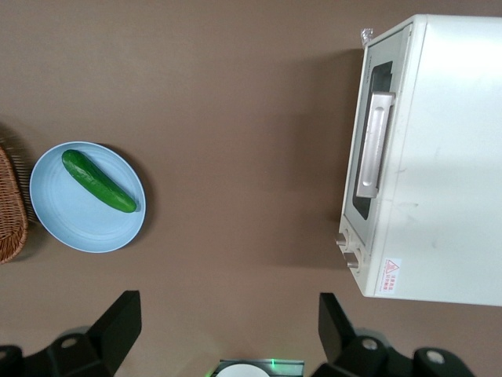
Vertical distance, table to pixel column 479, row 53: 8 inches
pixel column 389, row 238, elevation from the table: 8 inches
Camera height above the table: 22 inches
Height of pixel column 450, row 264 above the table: 8 inches
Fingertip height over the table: 17 inches
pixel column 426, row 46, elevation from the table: 8 inches
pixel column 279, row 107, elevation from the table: 0 inches
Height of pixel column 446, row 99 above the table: 8 inches
